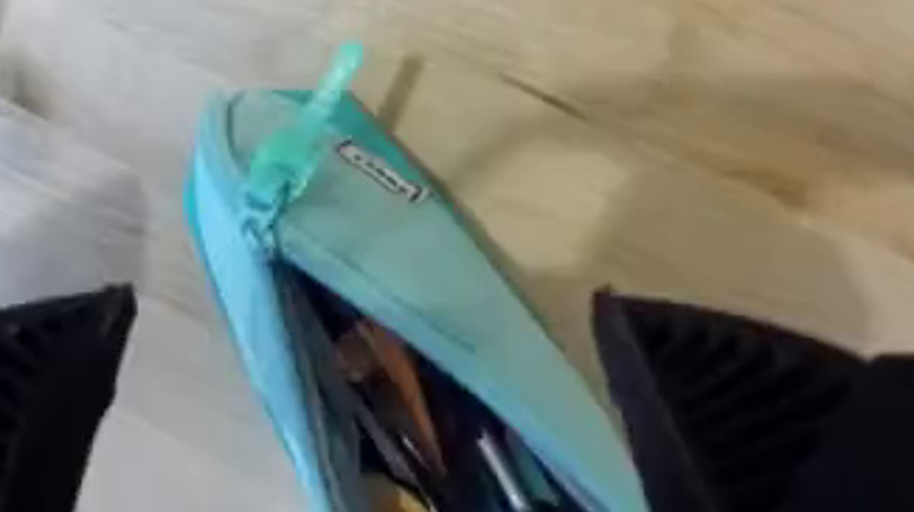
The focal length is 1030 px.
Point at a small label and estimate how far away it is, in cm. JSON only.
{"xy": [361, 161], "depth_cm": 35.0}
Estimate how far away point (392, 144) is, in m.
0.377
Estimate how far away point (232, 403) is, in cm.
40.4
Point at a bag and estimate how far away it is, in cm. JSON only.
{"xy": [336, 246], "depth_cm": 30.0}
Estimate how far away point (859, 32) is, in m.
0.357
